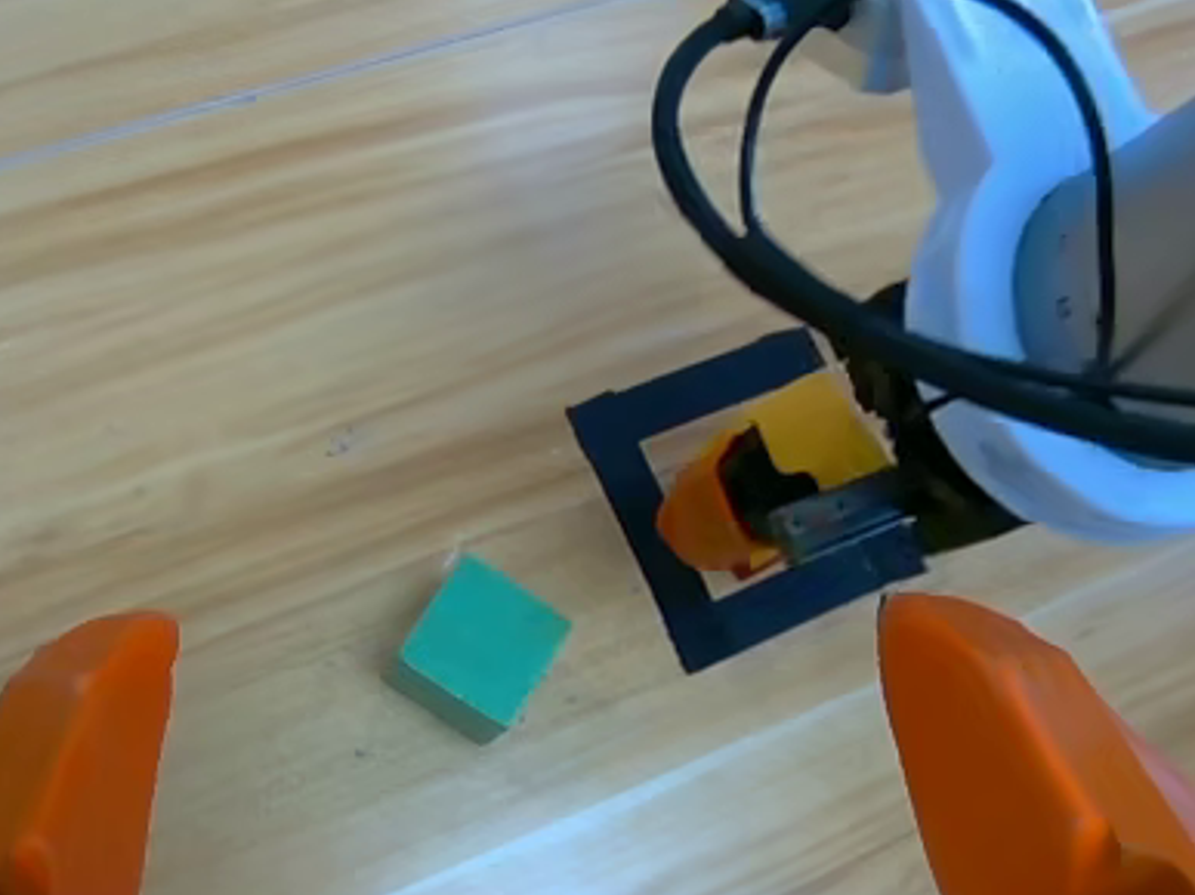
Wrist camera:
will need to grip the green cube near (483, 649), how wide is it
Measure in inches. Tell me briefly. I'd put it at 1.6 inches.
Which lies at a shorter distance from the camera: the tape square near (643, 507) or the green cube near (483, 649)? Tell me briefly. That's the green cube.
